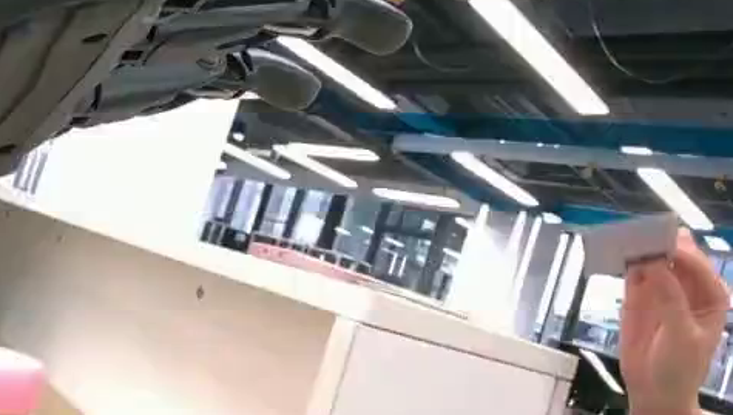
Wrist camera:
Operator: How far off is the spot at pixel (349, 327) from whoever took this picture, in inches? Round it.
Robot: Roughly 12 in.
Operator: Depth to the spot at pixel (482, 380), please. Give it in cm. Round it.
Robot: Roughly 38 cm.
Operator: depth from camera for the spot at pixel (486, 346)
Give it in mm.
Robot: Roughly 373 mm.
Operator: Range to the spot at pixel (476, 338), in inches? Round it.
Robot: Roughly 14 in.
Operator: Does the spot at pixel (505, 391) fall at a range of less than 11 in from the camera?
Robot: No.
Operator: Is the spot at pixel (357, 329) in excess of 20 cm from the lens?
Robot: Yes.
